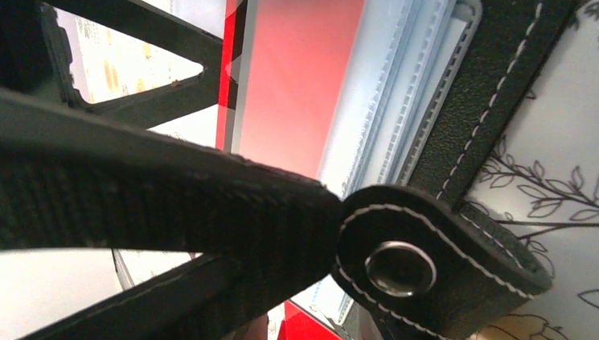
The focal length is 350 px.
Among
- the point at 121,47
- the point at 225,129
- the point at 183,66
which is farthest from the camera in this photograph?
the point at 121,47

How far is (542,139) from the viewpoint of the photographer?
0.057m

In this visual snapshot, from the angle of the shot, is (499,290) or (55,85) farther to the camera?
(55,85)

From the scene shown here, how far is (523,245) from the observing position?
0.062 m

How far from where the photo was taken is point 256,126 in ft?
0.355

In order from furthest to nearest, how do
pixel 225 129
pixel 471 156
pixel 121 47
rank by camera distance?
pixel 121 47, pixel 225 129, pixel 471 156

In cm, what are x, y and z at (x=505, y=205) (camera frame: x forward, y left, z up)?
(6.4, -3.9, -0.7)

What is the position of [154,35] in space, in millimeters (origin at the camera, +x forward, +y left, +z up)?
(111, 45, 42)

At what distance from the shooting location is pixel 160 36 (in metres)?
0.111

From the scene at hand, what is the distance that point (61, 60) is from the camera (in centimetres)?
11.3

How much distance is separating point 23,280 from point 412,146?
2.622 feet

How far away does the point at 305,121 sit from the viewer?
0.094 m

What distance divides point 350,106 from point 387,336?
1.95 inches

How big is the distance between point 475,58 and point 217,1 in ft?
0.323

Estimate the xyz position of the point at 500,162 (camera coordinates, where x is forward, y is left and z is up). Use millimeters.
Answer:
(63, -38, 1)

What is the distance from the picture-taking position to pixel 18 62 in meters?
0.107

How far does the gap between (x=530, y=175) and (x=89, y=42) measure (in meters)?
0.524

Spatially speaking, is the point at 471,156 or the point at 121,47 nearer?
the point at 471,156

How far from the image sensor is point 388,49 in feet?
0.231

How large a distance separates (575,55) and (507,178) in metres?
0.022

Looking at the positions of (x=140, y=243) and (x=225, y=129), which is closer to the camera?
(x=140, y=243)

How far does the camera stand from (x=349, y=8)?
7.5 cm

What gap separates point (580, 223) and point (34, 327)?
88.0 cm
